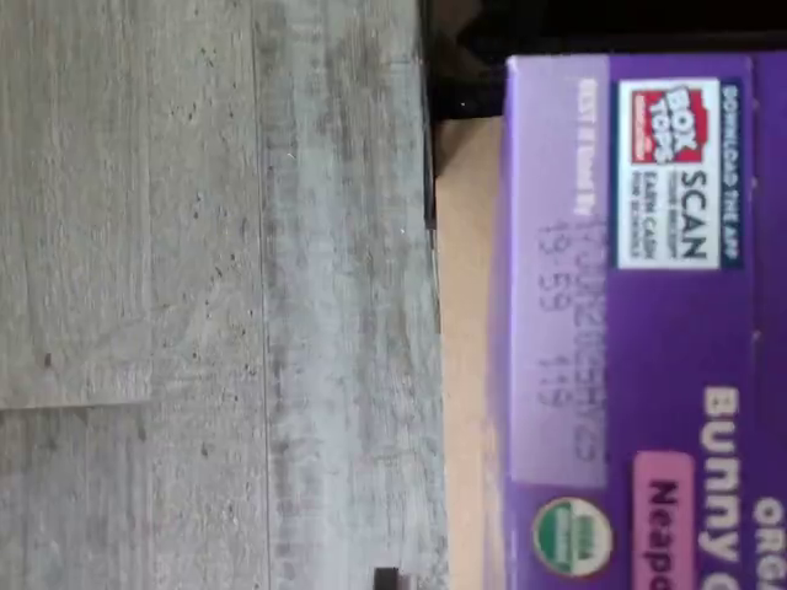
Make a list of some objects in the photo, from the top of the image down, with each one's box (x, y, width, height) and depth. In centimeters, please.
purple cardboard box: [492, 53, 295, 537]; 9.4 cm
brown cardboard box: [435, 119, 67, 471]; 30.3 cm

